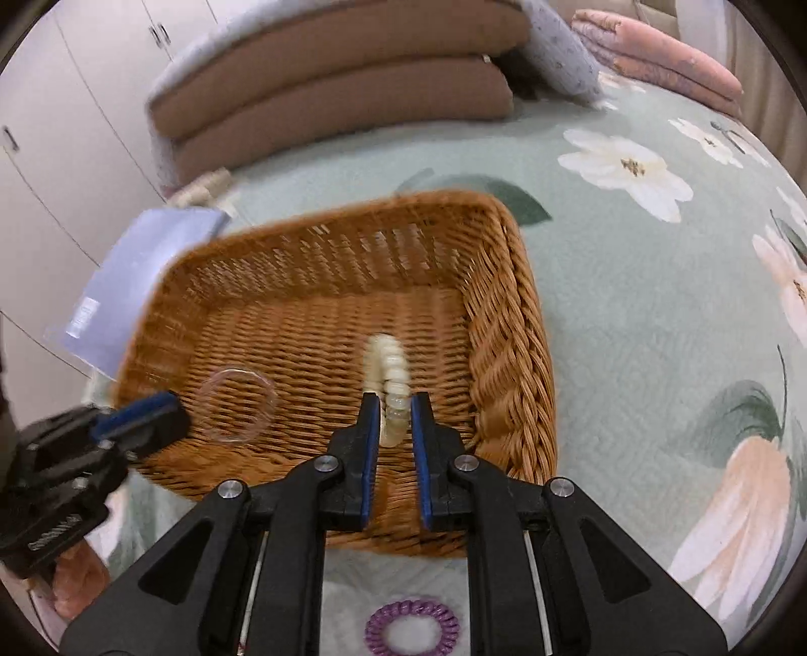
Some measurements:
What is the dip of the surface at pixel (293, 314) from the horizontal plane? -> 3 degrees.
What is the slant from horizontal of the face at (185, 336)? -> 64 degrees.
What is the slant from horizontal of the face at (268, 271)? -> 69 degrees.
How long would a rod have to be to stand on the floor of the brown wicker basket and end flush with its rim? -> 5.3 centimeters.
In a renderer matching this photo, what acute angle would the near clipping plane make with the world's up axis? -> 57 degrees.
